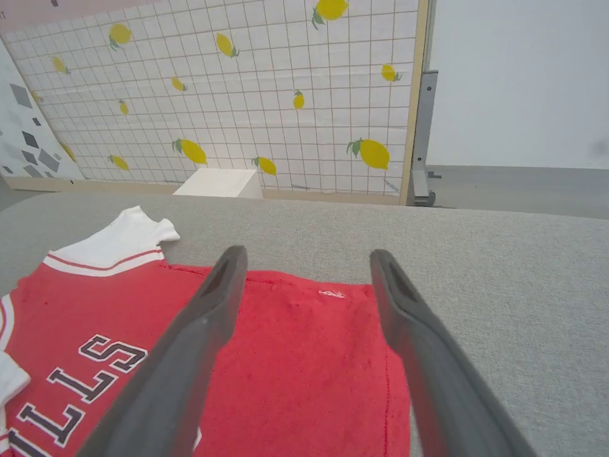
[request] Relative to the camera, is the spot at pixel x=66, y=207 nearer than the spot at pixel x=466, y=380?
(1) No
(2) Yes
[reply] 1
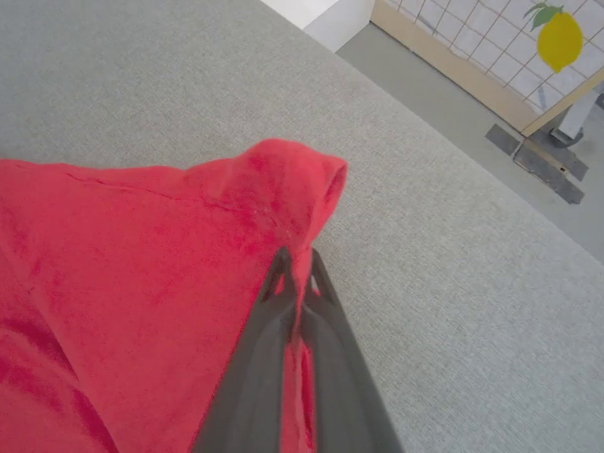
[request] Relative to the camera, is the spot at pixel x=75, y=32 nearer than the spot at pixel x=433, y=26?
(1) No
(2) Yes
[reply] 2
